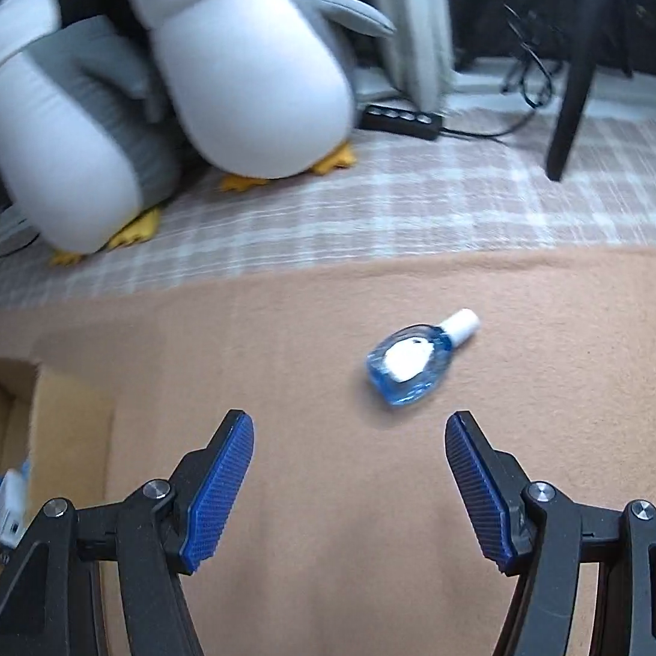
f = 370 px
Query: Is the small blue eye-drop bottle too big across to fit between gripper fingers set to 7 cm?
Result: No
Query: To be centred horizontally in the shot, must the white cap at pixel (x=461, y=324) move to the right or to the left?
Result: left
Query: where is the white cap at pixel (x=461, y=324) relative to the small blue eye-drop bottle at pixel (x=411, y=360) in camera left/right, up/down, forward/back terms? In centimeters, please. Use signs: + is left and up and forward.
Result: (-2.5, 1.5, 0.8)
